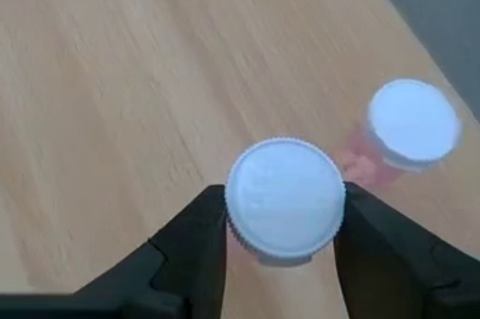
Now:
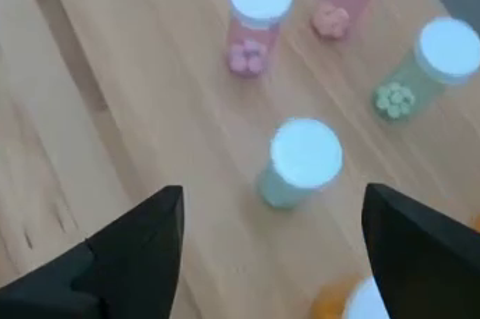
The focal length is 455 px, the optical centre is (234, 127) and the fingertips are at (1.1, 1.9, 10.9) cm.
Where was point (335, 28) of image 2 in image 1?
[359, 181]
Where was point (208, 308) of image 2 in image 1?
out of view
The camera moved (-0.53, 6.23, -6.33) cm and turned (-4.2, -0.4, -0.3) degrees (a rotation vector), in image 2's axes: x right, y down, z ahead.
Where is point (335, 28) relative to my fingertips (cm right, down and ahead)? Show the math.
Same point in image 1: (359, 181)
Lens distortion: small
Without the rotation = (359, 181) rotated by (4.2, 0.4, 0.3) degrees = (361, 148)
Disparity in y = 148 - 28 = 120 px
Pixels from centre = 148 - 127 = 21 px
Depth = (focal length × move down - pixels from centre × move ahead) / disparity = (455 × 6.23 - 21 × (-6.33)) / 120 = (2834.65 - (-132.93)) / 120 = 2967.58 / 120 = 24.7 cm
Right of the camera = (x - centre x) × depth / focal length = (335 - 234) × 24.7 / 455 = 5.5 cm
Down from the camera = (y - centre y) × depth / focal length = (28 - 127) × 24.7 / 455 = -5.4 cm
From the fingertips = (right, down, depth) - fingertips = (5.5, -5.4, 24.7) - (1.1, 1.9, 10.9) = (4.4, -7.3, 13.8) cm
If I closed now, would that point be between the fingertips? no
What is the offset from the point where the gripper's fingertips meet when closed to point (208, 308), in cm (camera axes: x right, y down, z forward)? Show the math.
Same point in image 1: out of view, so can't triangulate
Depth by eye ≈ 20.3 cm
Right of the camera = (x - centre x) × depth / focal length = (208 - 234) × 20.3 / 455 = -1.2 cm
Down from the camera = (y - centre y) × depth / focal length = (308 - 127) × 20.3 / 455 = 8.1 cm
From the fingertips = (right, down, depth) - fingertips = (-1.2, 8.1, 20.3) - (1.1, 1.9, 10.9) = (-2.3, 6.2, 9.4) cm
If I closed now, would that point be between the fingertips? no
